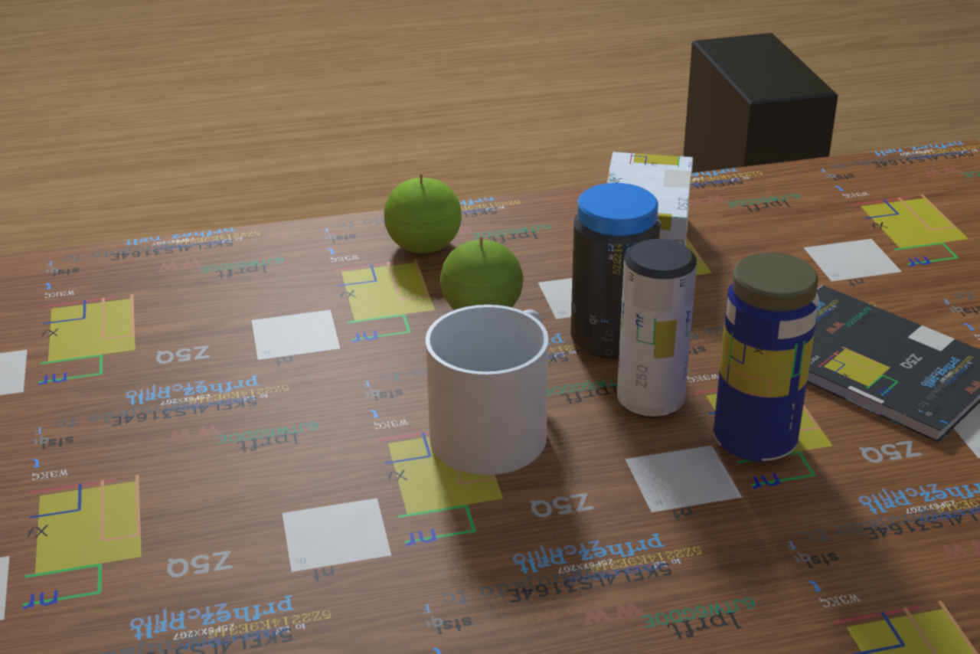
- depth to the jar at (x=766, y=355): 957 millimetres
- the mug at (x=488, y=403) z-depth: 970 millimetres
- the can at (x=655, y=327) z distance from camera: 1010 millimetres
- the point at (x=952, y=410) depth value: 1047 millimetres
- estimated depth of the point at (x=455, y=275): 1143 millimetres
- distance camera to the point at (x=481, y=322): 1035 millimetres
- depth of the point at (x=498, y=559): 933 millimetres
